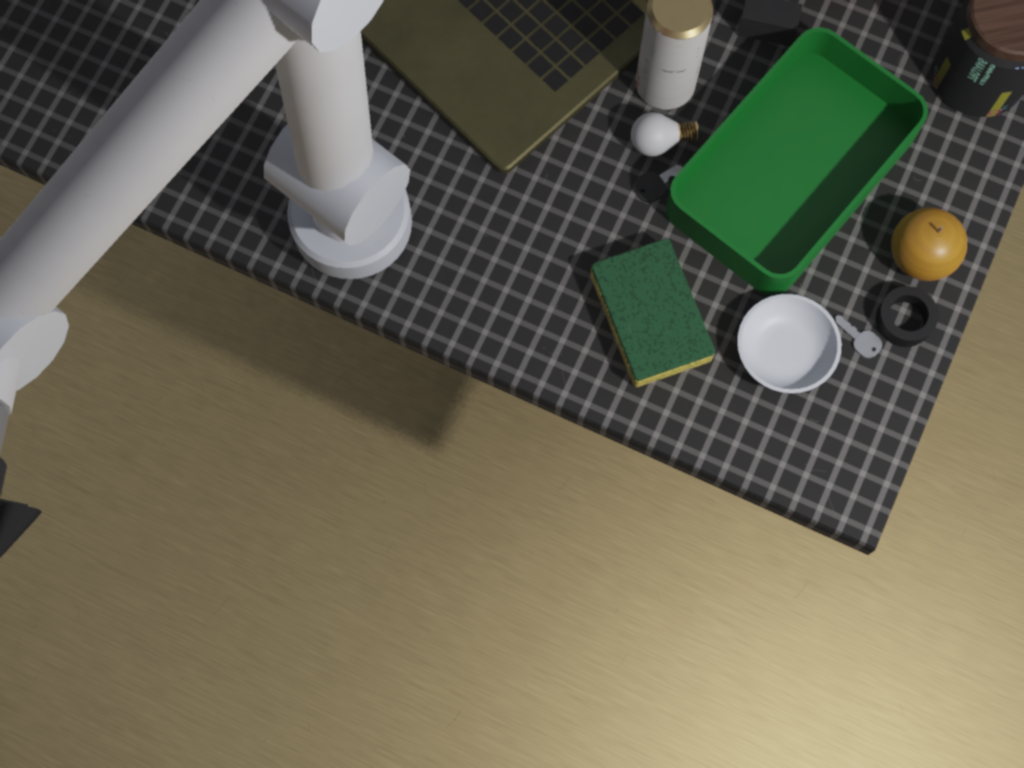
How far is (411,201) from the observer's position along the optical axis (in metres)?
1.267

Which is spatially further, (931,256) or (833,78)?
(833,78)

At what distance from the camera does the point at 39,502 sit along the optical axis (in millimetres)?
2053

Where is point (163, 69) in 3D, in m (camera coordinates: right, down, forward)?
(-0.221, -0.199, 0.921)

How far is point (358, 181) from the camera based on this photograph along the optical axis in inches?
43.88

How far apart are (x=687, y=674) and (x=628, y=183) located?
0.923 metres

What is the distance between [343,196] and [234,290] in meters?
1.056

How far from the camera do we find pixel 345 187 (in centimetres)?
111.6

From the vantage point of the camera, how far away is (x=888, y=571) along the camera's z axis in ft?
6.612

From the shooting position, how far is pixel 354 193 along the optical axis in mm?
1114

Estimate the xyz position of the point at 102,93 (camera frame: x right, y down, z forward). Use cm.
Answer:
(-36.6, -25.9, 129.7)

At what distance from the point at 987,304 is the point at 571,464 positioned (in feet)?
2.144

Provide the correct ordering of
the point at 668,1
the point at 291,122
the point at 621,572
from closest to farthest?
the point at 291,122, the point at 668,1, the point at 621,572

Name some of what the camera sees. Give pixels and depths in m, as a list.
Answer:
- key [653,184]: 1.265 m

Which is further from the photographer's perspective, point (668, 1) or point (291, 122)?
point (668, 1)

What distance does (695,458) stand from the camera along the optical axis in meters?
1.203

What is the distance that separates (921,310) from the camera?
4.038 ft

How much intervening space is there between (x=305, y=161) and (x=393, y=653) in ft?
3.455
